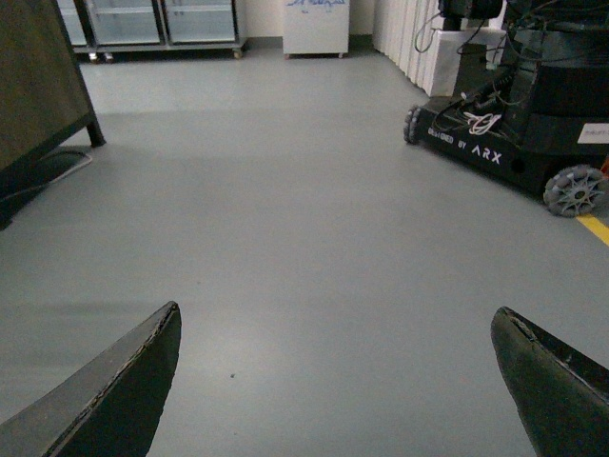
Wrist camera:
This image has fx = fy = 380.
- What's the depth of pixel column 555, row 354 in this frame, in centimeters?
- 7.9 centimeters
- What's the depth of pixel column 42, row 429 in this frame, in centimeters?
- 6.0 centimeters
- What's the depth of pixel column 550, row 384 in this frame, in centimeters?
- 7.9 centimeters
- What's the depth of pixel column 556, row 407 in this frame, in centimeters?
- 7.7 centimeters
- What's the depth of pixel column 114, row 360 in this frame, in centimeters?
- 7.6 centimeters
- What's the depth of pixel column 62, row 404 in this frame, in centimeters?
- 6.6 centimeters
